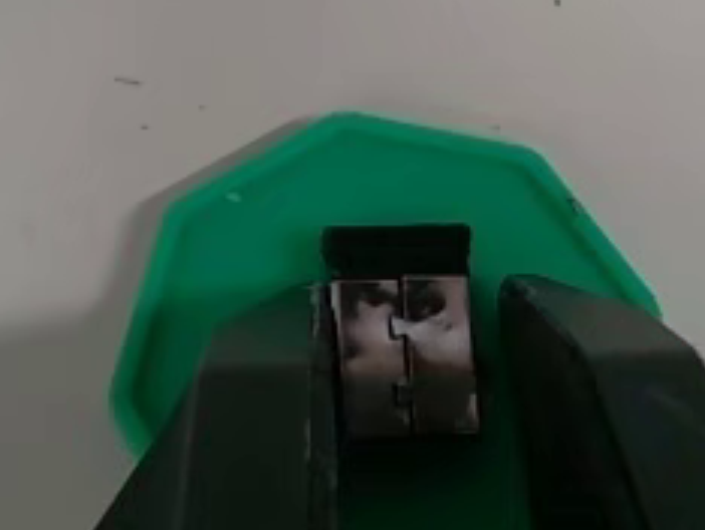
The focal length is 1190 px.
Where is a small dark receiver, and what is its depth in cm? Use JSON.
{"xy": [396, 296], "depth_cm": 10.1}
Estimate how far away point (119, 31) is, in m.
0.119
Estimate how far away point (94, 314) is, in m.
0.105
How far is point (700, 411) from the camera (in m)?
0.072
